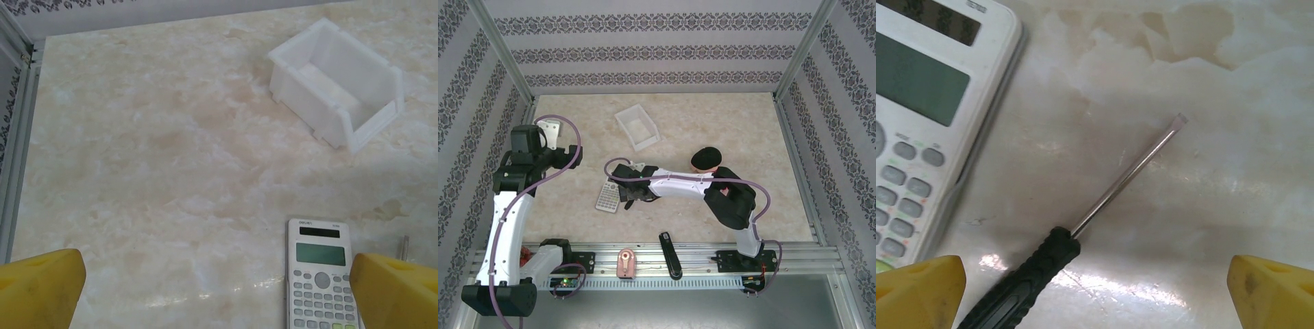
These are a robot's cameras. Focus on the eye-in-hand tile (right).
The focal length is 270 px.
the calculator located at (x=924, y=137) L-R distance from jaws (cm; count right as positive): -7.0
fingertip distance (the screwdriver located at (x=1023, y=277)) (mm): 39
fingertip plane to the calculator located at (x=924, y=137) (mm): 35
